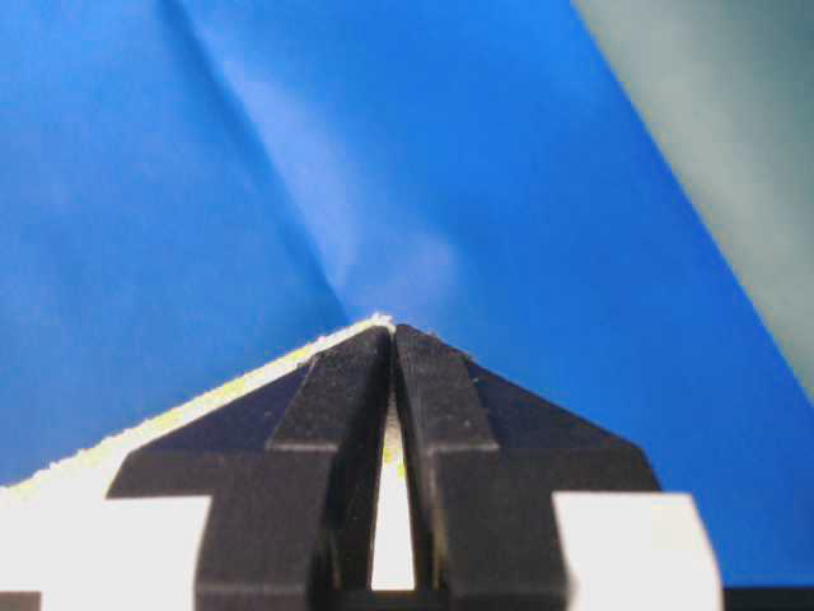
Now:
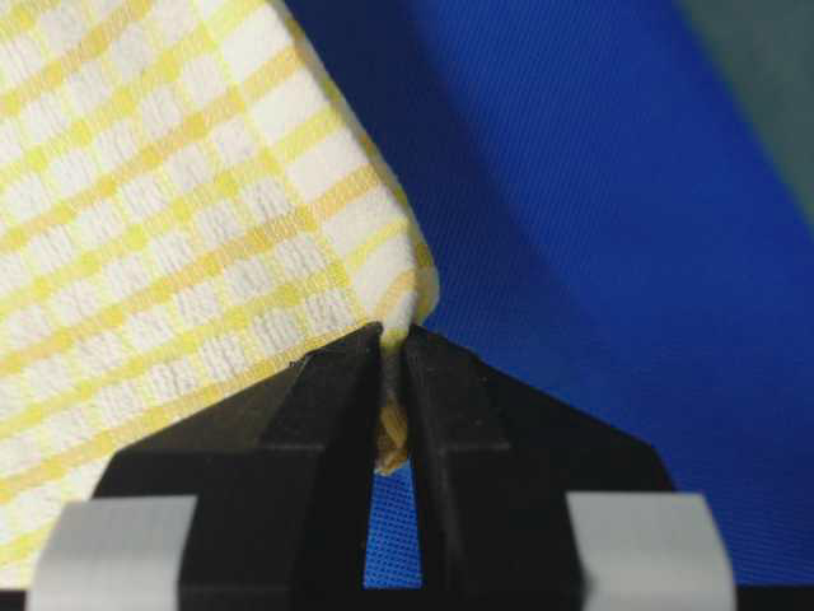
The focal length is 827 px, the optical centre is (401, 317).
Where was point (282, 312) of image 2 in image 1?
hidden
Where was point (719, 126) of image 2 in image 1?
[682, 233]
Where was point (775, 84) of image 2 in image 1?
[726, 203]
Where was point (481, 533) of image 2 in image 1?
on the gripper
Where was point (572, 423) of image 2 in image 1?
on the gripper
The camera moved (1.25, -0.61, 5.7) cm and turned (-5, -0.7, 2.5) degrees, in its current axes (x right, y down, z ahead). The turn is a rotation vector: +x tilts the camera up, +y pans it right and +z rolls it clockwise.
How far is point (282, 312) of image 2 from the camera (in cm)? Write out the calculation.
Same point in image 1: hidden, so can't triangulate
Depth by eye ~ 18.3 cm
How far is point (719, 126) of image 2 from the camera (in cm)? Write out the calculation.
Same point in image 1: (682, 233)
Lens distortion: small
Without the rotation = (682, 233) rotated by (5, 0.7, -2.5) degrees = (692, 146)
Disparity in x = 692 - 719 = -27 px
Pixels from centre = 692 - 401 = 291 px
Depth = (focal length * move right - pixels from centre * move ahead) / disparity = (827 * 1.25 - 291 * 5.7) / (-27) = (1033.75 - 1658.7) / (-27) = -624.95 / (-27) = 23.1 cm
